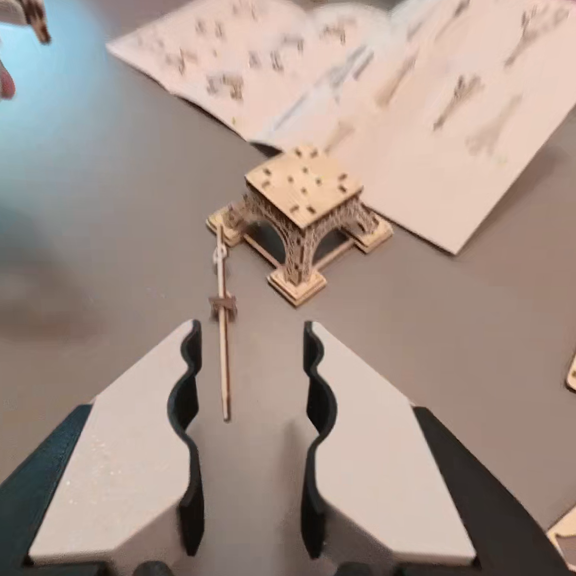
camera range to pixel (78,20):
40.0 cm
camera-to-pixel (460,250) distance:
25.8 cm
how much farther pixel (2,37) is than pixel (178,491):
31.4 cm
